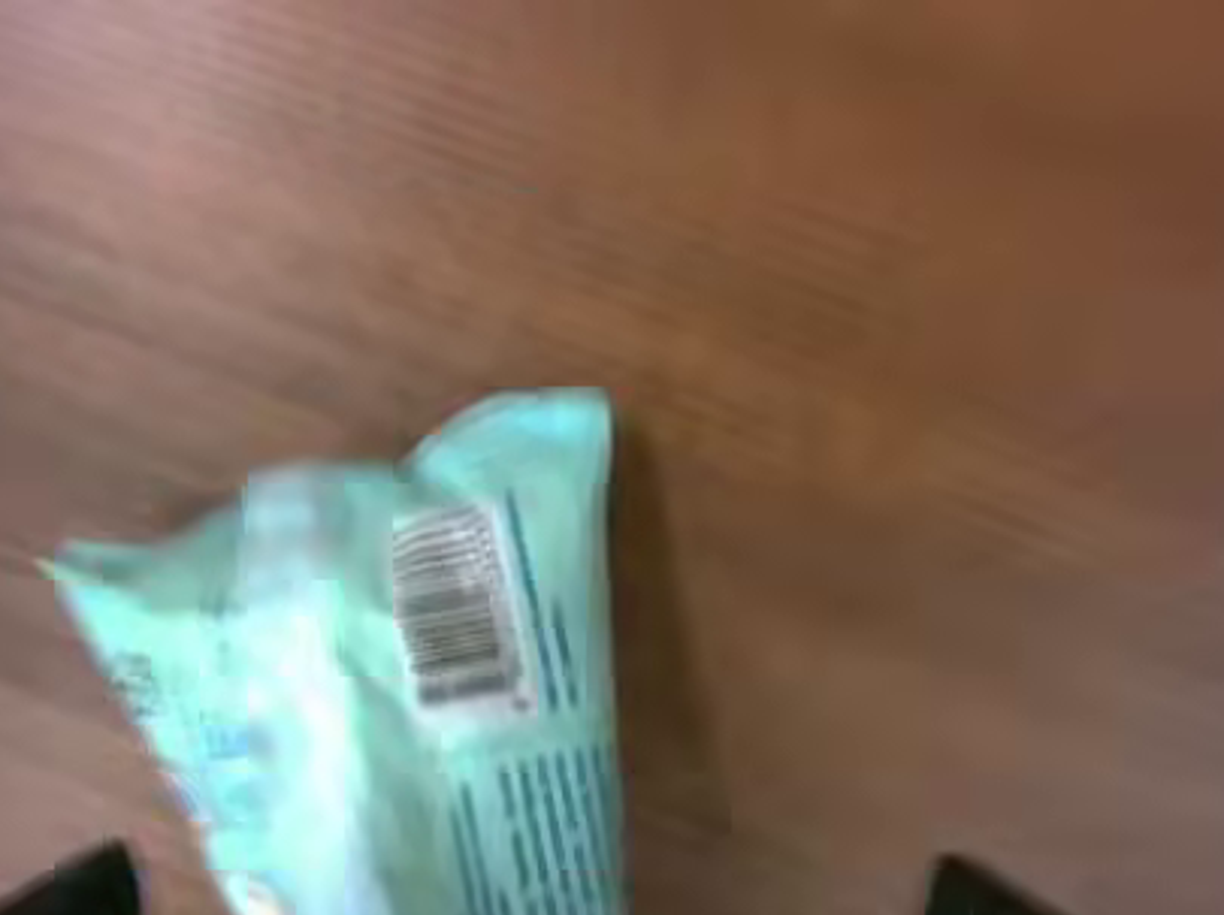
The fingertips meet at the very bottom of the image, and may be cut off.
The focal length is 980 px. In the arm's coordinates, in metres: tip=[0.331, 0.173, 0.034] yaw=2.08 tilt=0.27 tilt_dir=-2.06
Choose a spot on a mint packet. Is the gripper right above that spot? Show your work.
Mint packet: at (433, 789)
Going straight down, the gripper lands at: (553, 804)
Offset right in the picture ≈ -0.013 m
Offset up in the picture ≈ 0.001 m
Picture right, in the arm's axes = (cos(yaw), sin(yaw)) = (cos(2.08), sin(2.08)) = (-0.487, 0.873)
Picture up, in the arm's axes = (-sin(yaw), cos(yaw)) = (-0.873, -0.487)
Move = offset right · picture right + offset up · picture up = -0.013 · (-0.487, 0.873) + 0.001 · (-0.873, -0.487) = (0.005, -0.012) m
New position = tip + move = (0.331, 0.173) + (0.005, -0.012) = (0.336, 0.161) m
Distance to move = √(0.005² + (-0.012)²) = 0.013 m
Lined up (within 0.02 m)? 0.013 < 0.02, so yes
